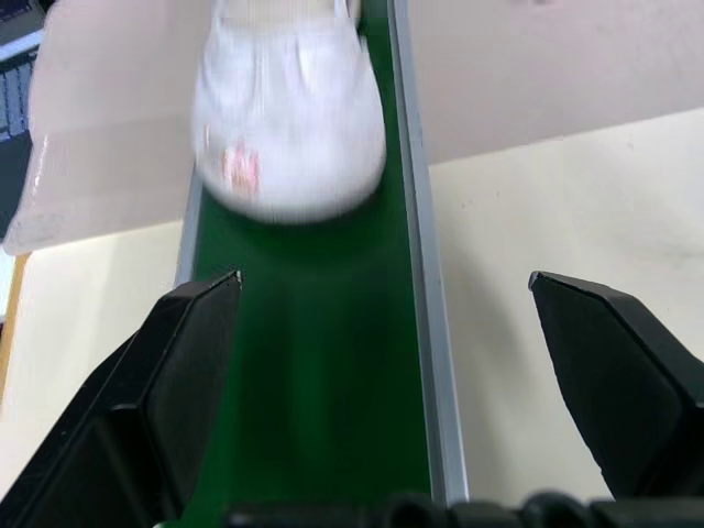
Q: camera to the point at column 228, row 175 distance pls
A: approximately 5 in
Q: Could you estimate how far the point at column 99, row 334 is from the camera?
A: approximately 8 in
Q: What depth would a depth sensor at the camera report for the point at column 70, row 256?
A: approximately 9 in
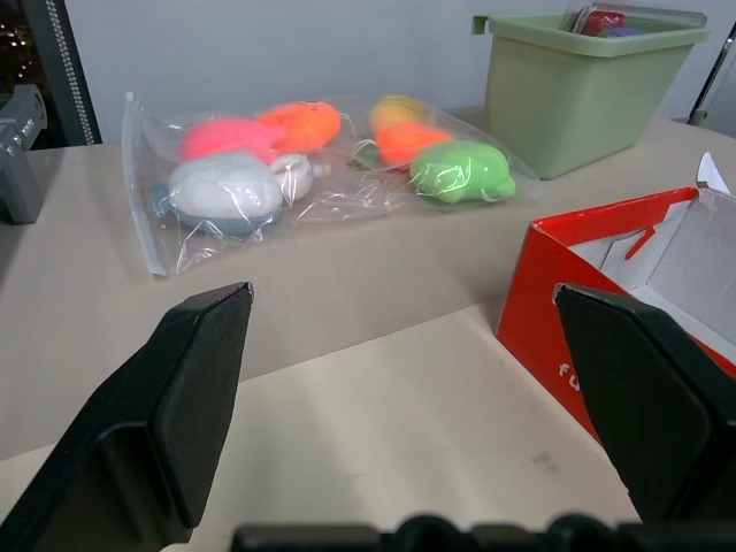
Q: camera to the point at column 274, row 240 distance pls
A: approximately 14 in
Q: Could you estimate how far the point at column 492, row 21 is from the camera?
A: approximately 18 in
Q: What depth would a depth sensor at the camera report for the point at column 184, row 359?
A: approximately 3 in
